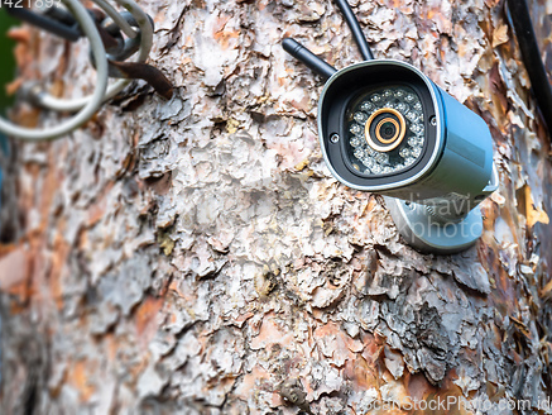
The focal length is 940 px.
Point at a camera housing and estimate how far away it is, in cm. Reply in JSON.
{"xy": [409, 151], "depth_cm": 53.7}
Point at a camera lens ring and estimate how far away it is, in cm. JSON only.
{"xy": [380, 136], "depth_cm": 54.8}
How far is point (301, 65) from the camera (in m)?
0.623
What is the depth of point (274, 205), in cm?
61.8
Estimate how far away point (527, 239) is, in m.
0.649
